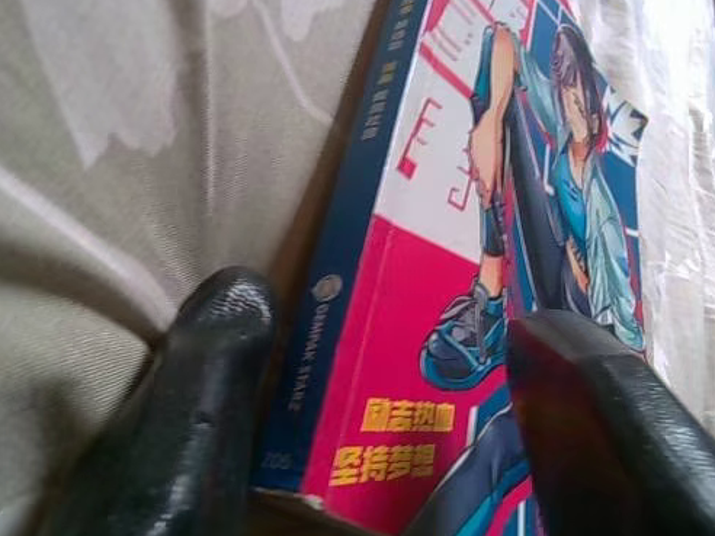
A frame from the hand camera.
Operator: which one closer to camera, the point at (89, 7) or the point at (427, 375)?
A: the point at (89, 7)
B: the point at (427, 375)
Robot: A
Operator: Would the point at (621, 58) be farther from the viewpoint than the point at (74, 286)?
A: No
B: Yes
Robot: B
Operator: The point at (204, 308) and the point at (548, 144): which is further from the camera?
A: the point at (548, 144)
B: the point at (204, 308)
Robot: A
Operator: i need the depth for the point at (432, 87)
A: 0.295 metres
B: 0.140 metres
Robot: B
Operator: Give me the direct distance from the point at (74, 286) to the point at (548, 144).
A: 0.156 metres
B: 0.271 metres
C: 0.474 metres
Robot: A
